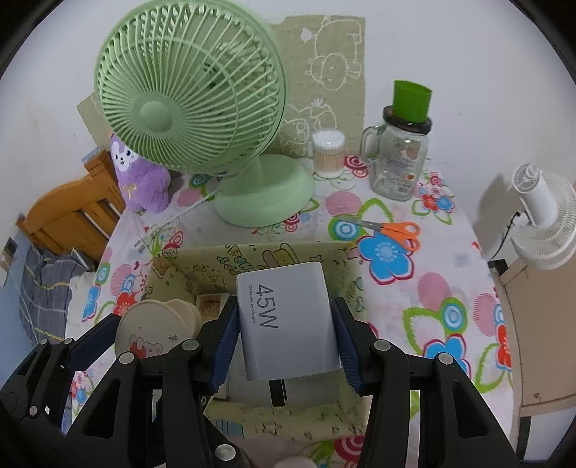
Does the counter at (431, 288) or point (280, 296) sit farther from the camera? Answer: That would be the counter at (431, 288).
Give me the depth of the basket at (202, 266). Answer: The basket at (202, 266) sits about 212 mm away.
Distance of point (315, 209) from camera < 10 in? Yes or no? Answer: no
